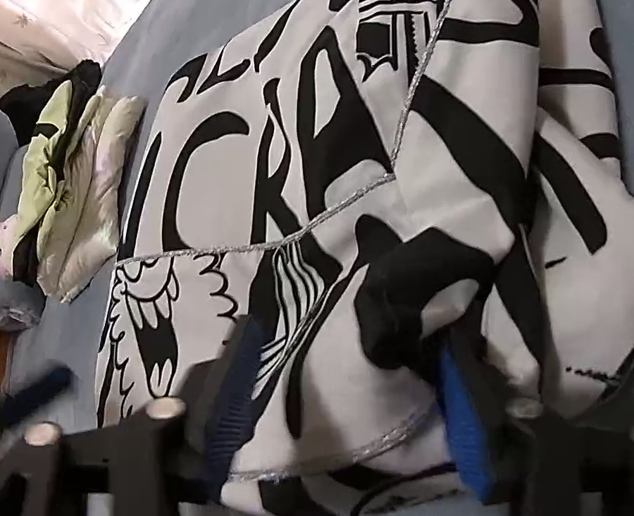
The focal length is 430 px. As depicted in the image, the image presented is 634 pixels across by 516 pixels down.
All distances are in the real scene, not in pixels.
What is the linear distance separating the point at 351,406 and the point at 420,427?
0.062 feet

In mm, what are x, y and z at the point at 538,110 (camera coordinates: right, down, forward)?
(69, -45, 116)

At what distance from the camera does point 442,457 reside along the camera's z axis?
10.6 centimetres

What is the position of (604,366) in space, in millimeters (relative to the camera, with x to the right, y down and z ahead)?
(73, 30, 92)

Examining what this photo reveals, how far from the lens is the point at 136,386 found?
198mm

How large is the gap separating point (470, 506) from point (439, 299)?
0.295ft

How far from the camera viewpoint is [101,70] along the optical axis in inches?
50.00

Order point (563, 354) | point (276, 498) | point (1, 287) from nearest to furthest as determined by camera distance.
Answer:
point (563, 354) < point (276, 498) < point (1, 287)

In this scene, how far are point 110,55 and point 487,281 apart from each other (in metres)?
1.651

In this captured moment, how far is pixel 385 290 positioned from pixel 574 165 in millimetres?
66

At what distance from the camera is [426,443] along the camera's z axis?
0.345ft

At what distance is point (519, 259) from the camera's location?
102 millimetres

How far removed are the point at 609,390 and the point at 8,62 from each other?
6.086 feet

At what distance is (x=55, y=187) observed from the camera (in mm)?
513

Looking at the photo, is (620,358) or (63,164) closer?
(620,358)

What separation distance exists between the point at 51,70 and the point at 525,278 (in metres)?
1.782

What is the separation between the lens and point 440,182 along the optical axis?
111 mm

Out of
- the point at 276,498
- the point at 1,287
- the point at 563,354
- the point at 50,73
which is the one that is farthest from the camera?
the point at 50,73

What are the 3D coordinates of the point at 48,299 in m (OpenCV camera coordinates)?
(-0.658, 0.118, 0.916)

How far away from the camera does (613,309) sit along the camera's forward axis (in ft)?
0.299

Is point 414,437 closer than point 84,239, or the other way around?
point 414,437

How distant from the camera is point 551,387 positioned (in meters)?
0.098

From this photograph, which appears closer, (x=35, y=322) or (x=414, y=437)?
(x=414, y=437)
